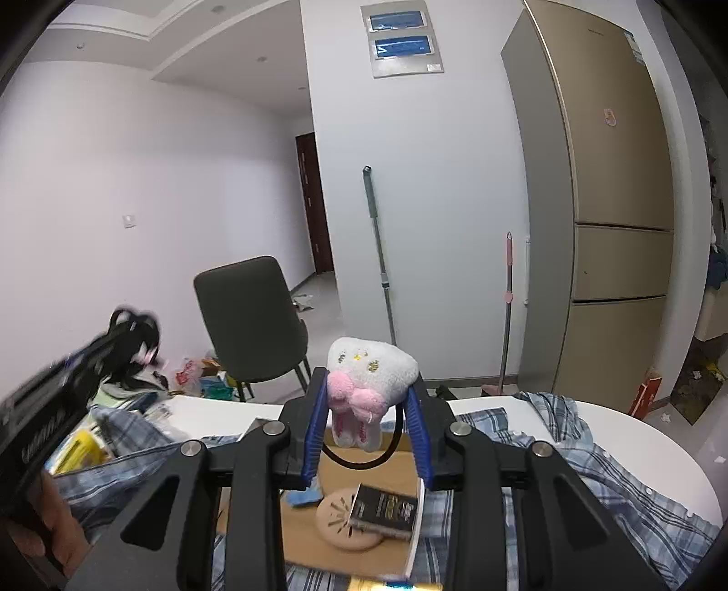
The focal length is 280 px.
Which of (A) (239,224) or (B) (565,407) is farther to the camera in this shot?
(A) (239,224)

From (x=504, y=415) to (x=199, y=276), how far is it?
1.016 metres

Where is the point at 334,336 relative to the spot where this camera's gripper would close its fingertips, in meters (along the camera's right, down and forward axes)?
(-0.250, 0.252, 2.302)

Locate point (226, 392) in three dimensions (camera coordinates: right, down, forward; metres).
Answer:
(-0.889, 0.580, 1.614)

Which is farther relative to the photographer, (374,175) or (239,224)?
(239,224)

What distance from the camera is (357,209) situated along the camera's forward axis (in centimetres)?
127.0

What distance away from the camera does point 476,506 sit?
4.7 cm

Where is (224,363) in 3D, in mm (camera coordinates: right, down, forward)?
(-619, 270, 1125)

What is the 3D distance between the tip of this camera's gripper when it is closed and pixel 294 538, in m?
0.257

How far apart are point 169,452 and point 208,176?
2.473 meters

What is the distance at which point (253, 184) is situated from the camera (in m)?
2.739

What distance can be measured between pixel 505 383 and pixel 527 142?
1.286 meters

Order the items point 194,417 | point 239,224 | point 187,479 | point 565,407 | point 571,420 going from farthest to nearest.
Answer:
point 239,224 > point 194,417 > point 565,407 > point 571,420 > point 187,479

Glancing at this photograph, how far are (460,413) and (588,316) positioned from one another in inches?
27.71

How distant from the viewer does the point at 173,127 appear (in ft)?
4.964

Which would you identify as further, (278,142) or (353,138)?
(278,142)

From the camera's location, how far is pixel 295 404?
0.308ft

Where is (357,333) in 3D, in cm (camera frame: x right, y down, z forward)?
(-2.6, 16.4, 150.8)

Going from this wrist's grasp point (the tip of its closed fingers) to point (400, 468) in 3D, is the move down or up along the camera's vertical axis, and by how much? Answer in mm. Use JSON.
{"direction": "down", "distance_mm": 170}

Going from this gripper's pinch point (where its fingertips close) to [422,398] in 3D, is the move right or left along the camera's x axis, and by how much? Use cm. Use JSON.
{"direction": "right", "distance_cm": 2.1}

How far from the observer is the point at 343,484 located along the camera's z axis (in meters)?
0.291

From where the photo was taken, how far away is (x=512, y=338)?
1333 mm

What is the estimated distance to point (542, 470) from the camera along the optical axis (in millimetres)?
55

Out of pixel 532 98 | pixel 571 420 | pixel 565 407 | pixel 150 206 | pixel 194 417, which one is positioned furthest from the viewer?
pixel 150 206

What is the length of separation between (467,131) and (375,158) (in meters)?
0.452

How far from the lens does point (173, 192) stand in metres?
1.659

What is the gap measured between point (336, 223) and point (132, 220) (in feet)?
4.601
